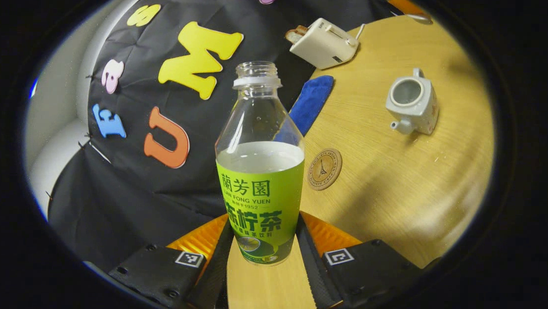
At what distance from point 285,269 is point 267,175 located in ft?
0.906

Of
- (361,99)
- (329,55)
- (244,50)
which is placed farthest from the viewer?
(244,50)

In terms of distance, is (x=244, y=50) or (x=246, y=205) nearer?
(x=246, y=205)

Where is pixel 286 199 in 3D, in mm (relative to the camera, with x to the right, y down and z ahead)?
(8, 32, 95)

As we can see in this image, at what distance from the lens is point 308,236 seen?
96mm

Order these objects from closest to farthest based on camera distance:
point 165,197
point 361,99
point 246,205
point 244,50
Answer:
point 246,205, point 361,99, point 244,50, point 165,197

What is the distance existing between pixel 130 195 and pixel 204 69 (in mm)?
866

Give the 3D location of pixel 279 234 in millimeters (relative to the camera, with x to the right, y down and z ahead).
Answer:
(5, 68, 105)

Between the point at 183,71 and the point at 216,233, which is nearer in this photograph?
the point at 216,233

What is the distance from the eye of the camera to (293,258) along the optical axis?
231mm

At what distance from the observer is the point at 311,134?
0.400 m

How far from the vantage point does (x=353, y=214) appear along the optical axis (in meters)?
0.191

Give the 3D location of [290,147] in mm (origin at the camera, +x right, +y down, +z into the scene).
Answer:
(9, -4, 90)

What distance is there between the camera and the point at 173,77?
18.50 inches

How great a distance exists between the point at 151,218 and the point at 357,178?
0.942 m

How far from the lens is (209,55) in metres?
0.447

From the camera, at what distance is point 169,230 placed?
611mm

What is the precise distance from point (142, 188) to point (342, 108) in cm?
103.5

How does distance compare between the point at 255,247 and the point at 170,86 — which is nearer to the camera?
the point at 255,247

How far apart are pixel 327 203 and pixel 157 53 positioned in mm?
840

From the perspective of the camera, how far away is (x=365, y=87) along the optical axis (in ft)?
0.879

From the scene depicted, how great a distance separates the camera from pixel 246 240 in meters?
0.106

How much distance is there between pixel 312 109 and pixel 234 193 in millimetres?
399
